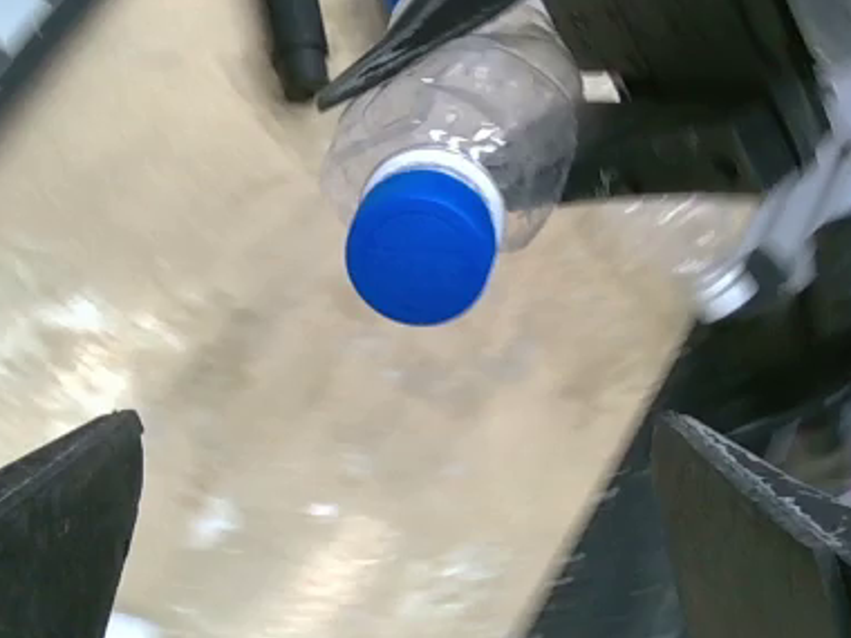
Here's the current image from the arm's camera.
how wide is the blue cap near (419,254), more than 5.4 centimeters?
no
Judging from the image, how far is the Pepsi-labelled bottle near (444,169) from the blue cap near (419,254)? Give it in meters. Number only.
0.022
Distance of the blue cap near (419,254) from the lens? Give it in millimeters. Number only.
167
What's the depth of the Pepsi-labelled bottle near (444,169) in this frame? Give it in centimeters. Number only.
18.0
